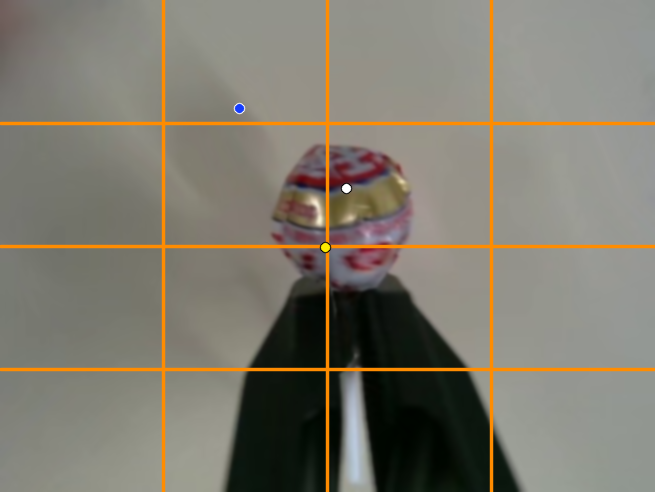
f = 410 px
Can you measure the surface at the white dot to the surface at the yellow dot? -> ~0.4 inches
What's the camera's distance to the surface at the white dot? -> ~2.9 inches
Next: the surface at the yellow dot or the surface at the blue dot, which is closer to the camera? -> the surface at the yellow dot
